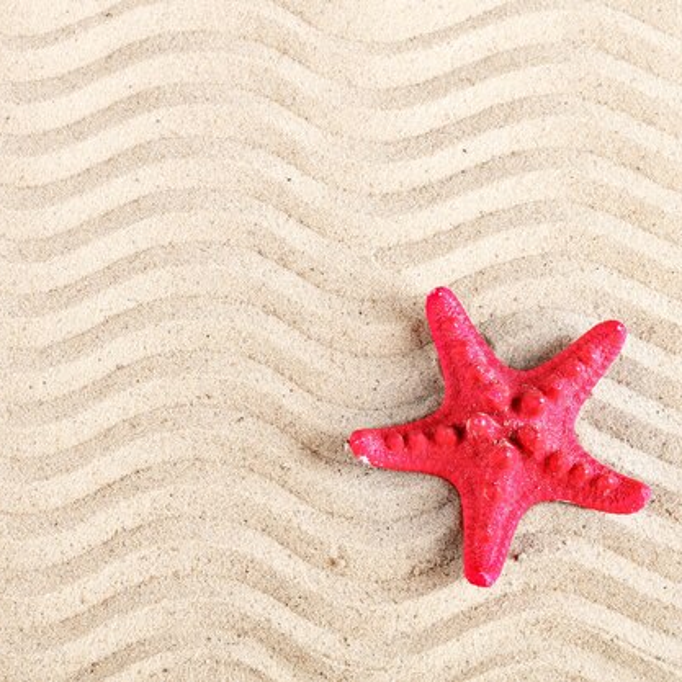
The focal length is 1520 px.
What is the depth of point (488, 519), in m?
0.486
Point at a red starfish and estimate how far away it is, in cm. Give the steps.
Position in the image: (506, 435)
Endpoints: (427, 318), (637, 511)
Size in pixels = √((637 - 427)² + (511 - 318)²) = 285 px
True size ≈ 9.2 cm
Distance from the camera = focal length × true size / size in pixels = 1520 × 9.2 / 285 = 49.1 cm
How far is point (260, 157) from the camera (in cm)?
53.2
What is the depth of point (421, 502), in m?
0.515
